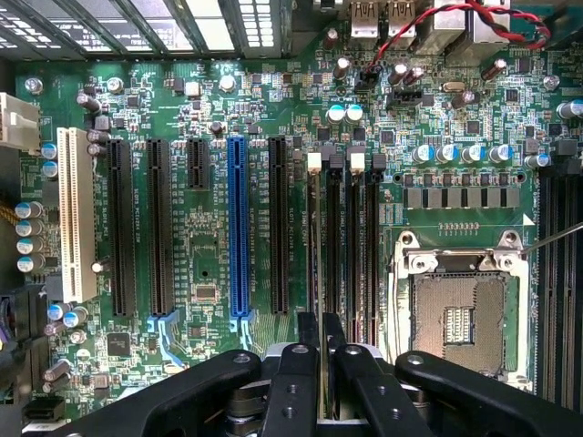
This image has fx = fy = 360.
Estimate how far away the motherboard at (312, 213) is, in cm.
18.8
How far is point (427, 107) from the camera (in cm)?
18.9
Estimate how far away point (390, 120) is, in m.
0.189
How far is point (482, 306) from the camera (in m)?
0.191
